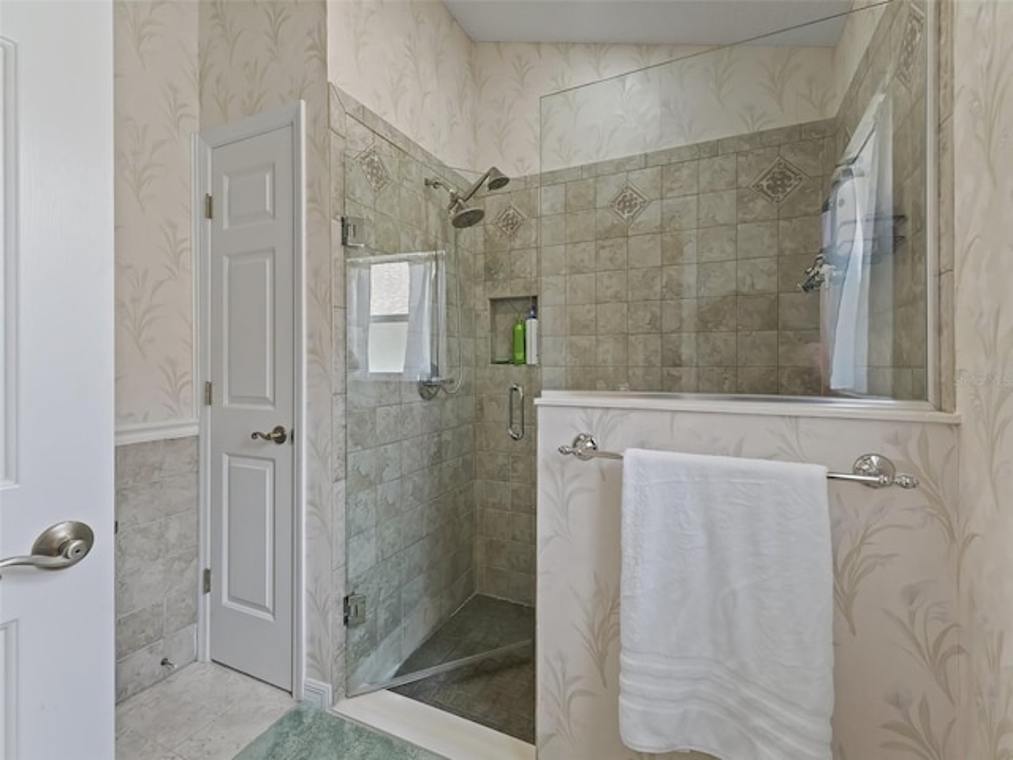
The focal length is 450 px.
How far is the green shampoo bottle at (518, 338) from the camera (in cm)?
224.4
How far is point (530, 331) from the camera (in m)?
2.22
